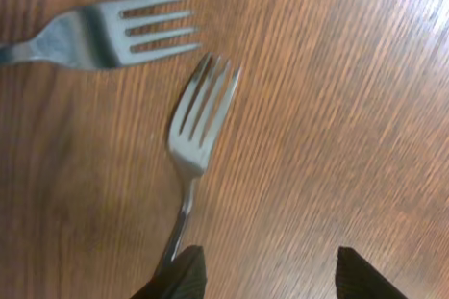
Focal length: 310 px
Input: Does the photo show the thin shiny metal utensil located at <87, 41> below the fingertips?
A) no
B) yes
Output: A
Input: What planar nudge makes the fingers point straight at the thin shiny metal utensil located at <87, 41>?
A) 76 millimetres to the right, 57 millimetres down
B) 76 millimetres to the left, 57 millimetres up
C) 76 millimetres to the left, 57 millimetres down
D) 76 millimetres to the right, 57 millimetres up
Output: B
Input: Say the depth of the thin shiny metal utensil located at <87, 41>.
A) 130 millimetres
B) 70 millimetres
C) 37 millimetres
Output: A
